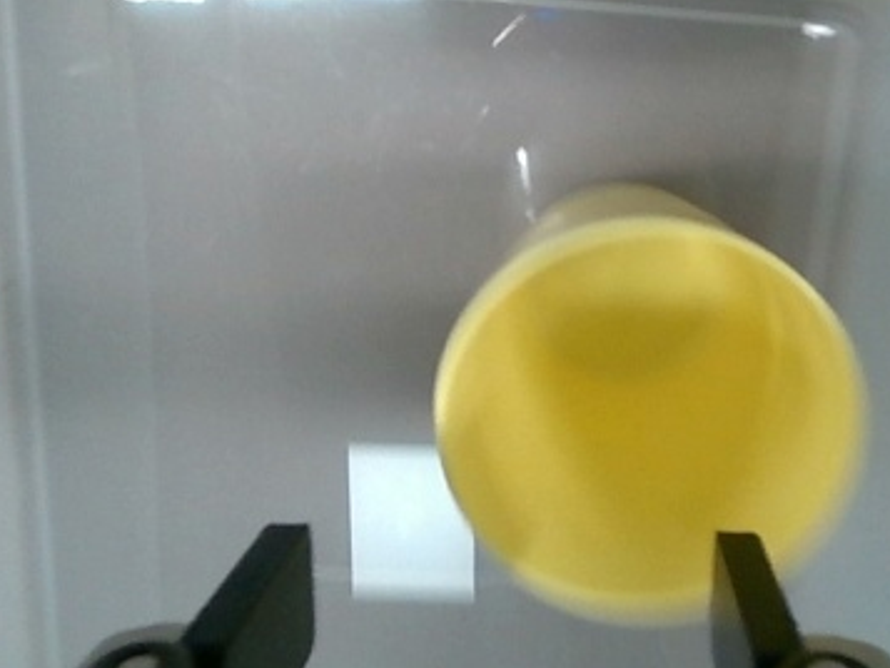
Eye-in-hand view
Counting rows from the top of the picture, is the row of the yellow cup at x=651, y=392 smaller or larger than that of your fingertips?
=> Smaller.
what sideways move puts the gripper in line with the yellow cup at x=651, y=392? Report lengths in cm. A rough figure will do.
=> Right 3 cm.
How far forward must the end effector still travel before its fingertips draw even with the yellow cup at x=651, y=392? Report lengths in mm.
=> ~88 mm.
